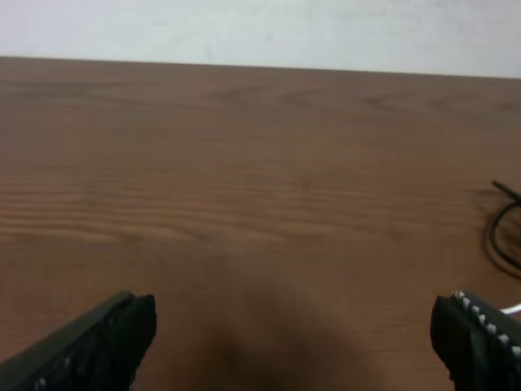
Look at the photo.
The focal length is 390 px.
Am I, at my fingertips, closer than 50 cm to the wooden side board near x=272, y=196? yes
